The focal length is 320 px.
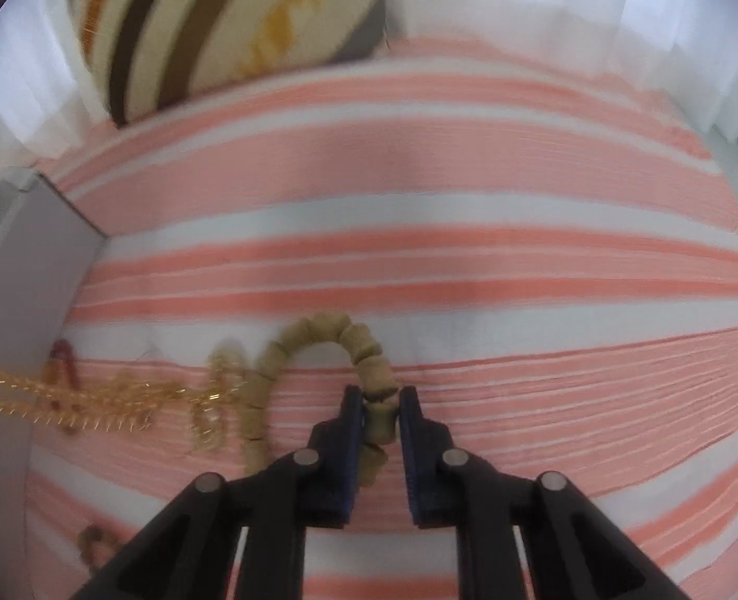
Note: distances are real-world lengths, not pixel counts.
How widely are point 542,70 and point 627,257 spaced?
254mm

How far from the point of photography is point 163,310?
17.3cm

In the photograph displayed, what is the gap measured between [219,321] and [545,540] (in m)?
0.175

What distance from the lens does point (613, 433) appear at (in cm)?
12.0

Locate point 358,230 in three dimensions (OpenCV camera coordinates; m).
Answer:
(-0.006, -0.040, 0.181)

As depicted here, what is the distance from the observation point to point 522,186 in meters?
0.186

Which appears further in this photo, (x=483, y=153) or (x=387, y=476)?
(x=483, y=153)

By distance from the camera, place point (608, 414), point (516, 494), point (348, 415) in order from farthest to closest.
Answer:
point (608, 414) > point (348, 415) > point (516, 494)

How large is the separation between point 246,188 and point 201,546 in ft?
0.702

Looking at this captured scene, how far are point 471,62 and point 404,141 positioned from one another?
0.170m

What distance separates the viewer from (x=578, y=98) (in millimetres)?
234

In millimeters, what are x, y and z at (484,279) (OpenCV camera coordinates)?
(61, -11, 162)

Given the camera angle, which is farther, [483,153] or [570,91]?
[570,91]

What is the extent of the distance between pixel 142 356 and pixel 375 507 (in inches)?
6.29

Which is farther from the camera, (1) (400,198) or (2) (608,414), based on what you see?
(1) (400,198)

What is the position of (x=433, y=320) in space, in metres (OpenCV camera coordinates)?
(0.031, 0.010, 0.156)

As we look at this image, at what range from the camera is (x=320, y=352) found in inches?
6.07

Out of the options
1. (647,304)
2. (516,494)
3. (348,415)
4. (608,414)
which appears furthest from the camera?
(647,304)

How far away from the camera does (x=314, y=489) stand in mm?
63

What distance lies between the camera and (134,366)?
0.523ft

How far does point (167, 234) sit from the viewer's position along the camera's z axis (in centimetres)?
19.8

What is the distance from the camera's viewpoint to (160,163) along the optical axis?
238mm

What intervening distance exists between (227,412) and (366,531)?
0.291ft
